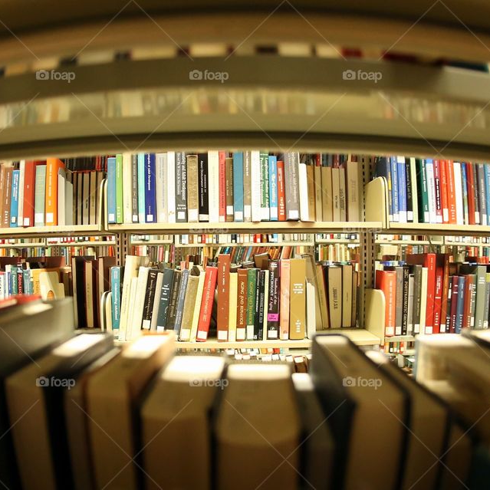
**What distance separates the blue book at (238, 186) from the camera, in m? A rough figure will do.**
~1.14 metres.

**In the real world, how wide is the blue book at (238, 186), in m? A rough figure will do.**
~0.03 metres.

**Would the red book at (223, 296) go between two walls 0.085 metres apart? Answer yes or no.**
Yes.

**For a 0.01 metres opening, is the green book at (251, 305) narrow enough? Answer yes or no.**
No.

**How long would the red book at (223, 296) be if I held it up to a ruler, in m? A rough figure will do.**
~0.26 metres.

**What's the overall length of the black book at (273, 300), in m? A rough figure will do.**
~0.24 metres.

